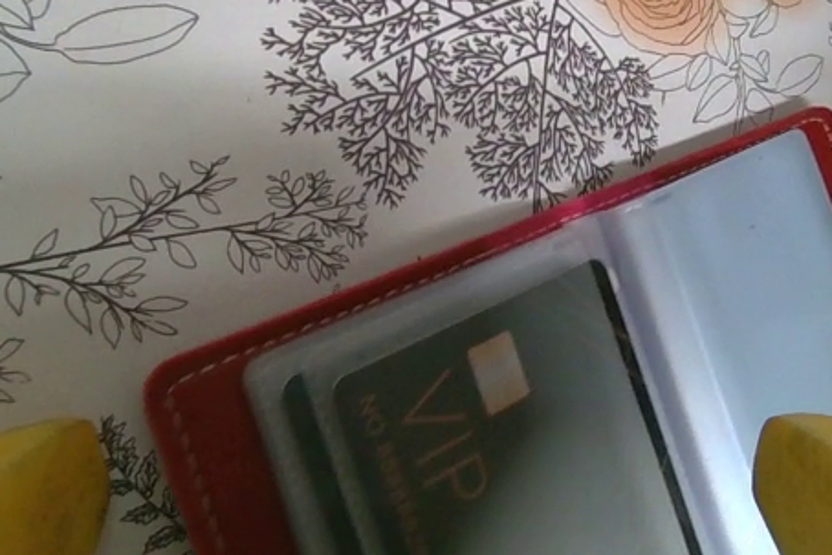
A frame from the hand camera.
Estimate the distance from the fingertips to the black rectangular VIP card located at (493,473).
About 23 millimetres from the black rectangular VIP card located at (493,473).
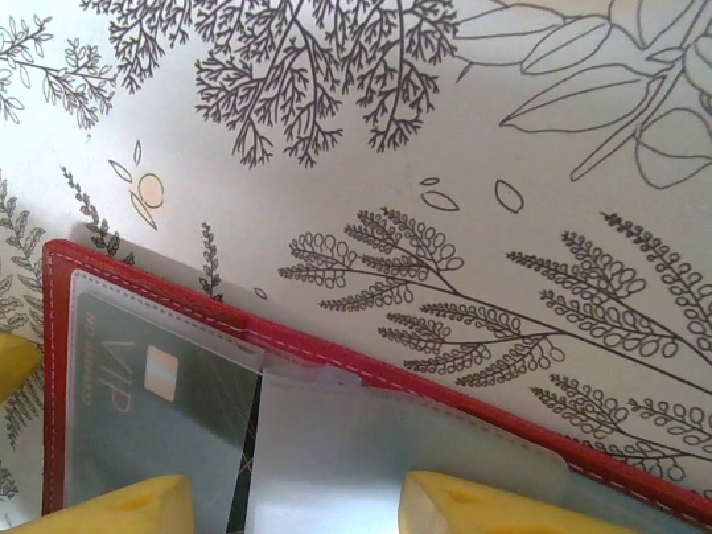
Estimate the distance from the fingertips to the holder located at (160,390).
About 41 millimetres from the holder located at (160,390).
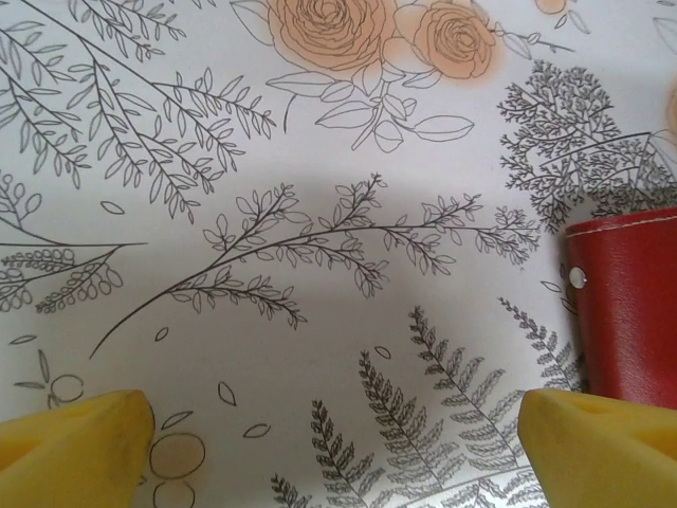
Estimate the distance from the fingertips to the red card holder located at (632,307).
About 88 millimetres from the red card holder located at (632,307).
